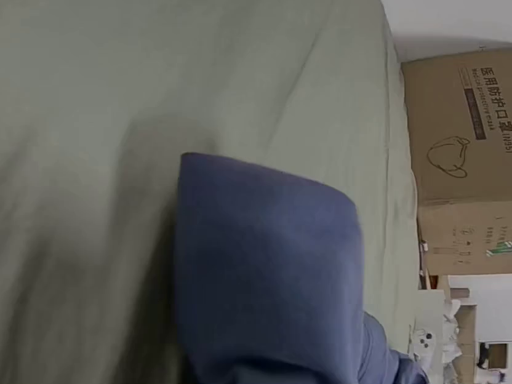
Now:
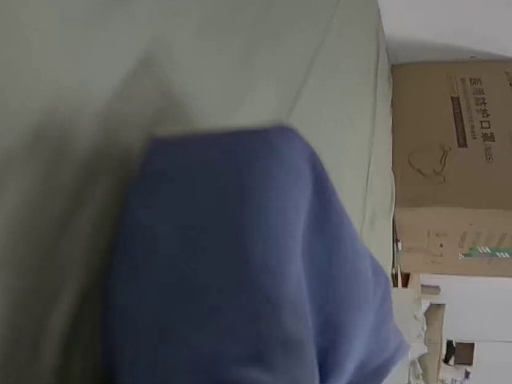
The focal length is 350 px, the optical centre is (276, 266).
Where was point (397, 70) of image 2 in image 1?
[408, 67]
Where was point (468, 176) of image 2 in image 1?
[489, 168]
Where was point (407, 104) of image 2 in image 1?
[421, 102]
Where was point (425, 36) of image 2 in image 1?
[432, 31]
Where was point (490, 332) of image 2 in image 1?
out of view
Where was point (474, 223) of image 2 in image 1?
[500, 216]
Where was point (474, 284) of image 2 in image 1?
[503, 283]
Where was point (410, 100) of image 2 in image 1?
[423, 96]
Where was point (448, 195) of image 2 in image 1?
[471, 189]
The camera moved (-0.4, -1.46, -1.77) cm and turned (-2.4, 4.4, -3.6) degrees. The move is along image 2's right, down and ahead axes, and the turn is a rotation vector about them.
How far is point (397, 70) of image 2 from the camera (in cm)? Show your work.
In image 1: (408, 67)
Lens distortion: too large to triangulate
Depth: about 102.8 cm
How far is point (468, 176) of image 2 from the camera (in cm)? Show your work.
In image 1: (489, 168)
Lens distortion: too large to triangulate
Depth: about 82.5 cm
